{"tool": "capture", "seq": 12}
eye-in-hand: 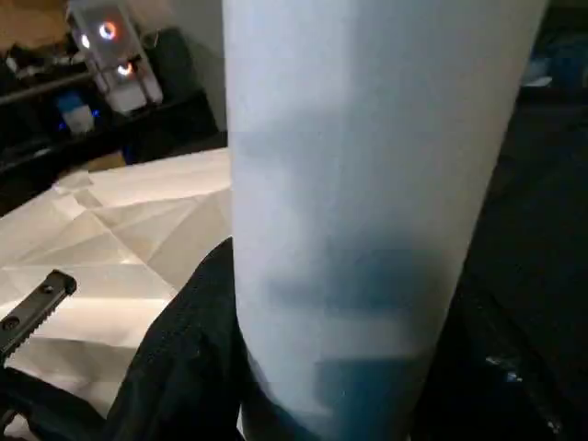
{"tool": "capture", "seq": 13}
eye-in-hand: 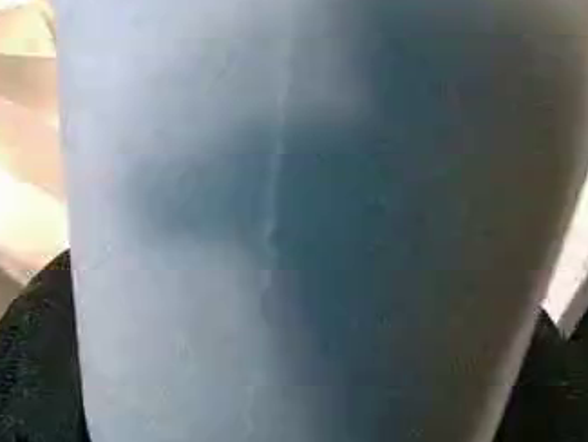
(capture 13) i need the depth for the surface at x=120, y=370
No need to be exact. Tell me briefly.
Roughly 6 cm from the viewpoint.
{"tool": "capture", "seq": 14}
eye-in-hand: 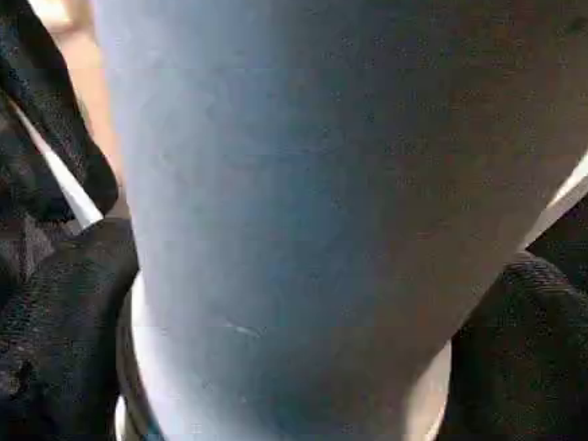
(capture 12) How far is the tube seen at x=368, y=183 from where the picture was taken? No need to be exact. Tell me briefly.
About 5 cm from the camera.
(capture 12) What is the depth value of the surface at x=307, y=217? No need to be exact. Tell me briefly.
5 cm, roughly.
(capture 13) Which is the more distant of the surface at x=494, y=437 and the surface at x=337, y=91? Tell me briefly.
the surface at x=494, y=437
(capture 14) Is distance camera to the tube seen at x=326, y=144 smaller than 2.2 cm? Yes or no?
no
